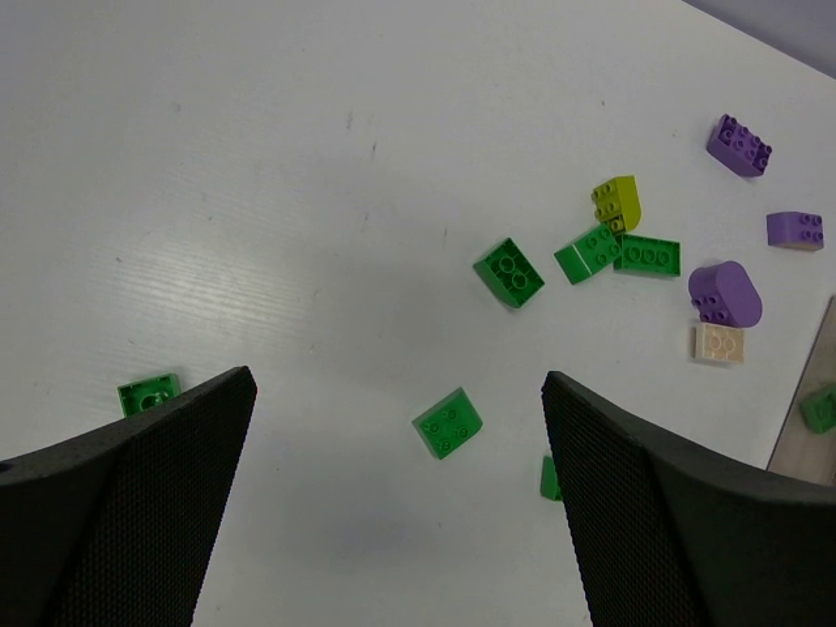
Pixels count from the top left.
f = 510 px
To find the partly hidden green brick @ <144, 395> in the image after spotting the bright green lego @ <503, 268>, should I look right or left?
Left

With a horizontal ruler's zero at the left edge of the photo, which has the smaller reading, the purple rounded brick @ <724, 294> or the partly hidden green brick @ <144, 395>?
The partly hidden green brick

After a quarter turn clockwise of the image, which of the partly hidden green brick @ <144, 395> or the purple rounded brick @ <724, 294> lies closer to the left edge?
The partly hidden green brick

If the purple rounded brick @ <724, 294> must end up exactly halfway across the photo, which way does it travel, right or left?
Left

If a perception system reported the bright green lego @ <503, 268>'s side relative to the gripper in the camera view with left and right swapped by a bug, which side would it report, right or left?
Left

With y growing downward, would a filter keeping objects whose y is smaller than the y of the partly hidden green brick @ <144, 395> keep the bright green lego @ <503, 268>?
Yes

